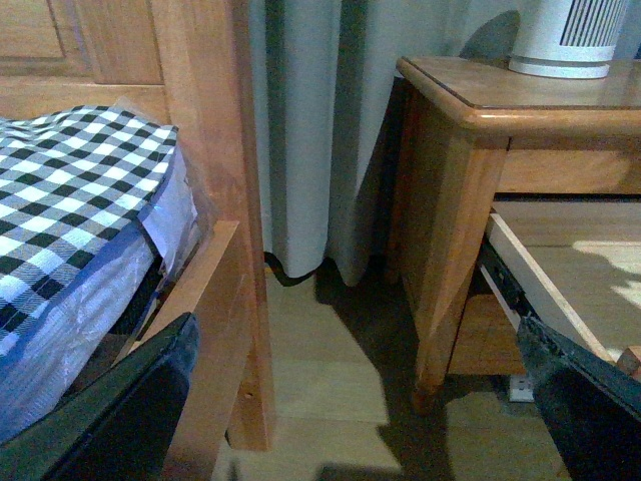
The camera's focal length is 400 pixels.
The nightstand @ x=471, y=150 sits 39.5 cm from the camera.
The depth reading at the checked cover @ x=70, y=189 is 24.0 cm.
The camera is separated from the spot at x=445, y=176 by 48.2 cm.
